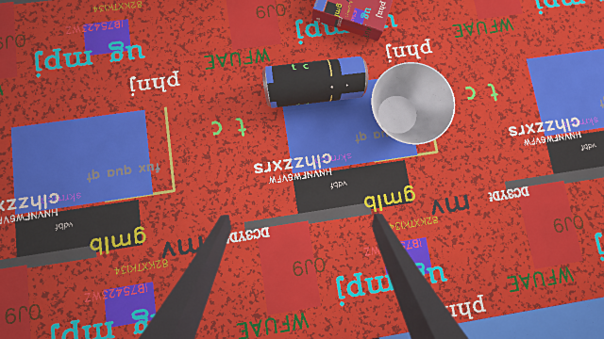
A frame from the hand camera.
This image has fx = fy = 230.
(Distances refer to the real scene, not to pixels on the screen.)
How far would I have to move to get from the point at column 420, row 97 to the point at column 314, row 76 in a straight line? 16 cm.
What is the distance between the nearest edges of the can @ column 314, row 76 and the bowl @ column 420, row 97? 1 cm.
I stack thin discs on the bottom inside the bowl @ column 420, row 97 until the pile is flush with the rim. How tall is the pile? 5 cm.
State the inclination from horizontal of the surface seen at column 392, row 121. 0°.
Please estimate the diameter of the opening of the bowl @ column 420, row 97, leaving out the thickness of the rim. 10 cm.
